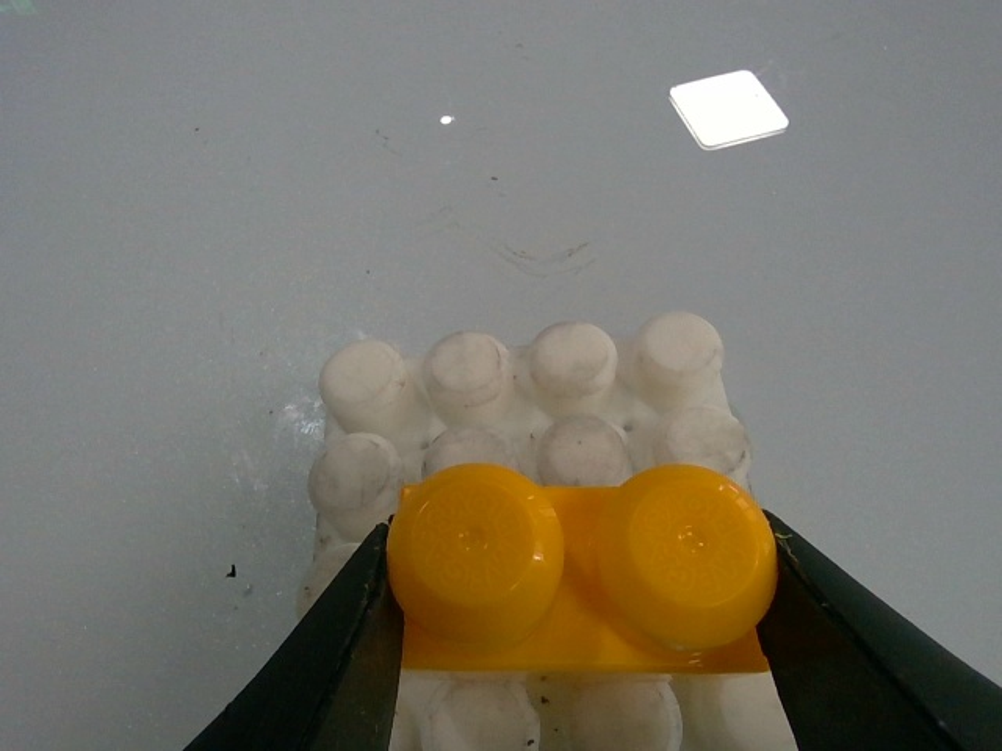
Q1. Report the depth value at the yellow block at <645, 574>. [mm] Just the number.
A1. 87

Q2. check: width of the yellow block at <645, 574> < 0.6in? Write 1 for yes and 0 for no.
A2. 0

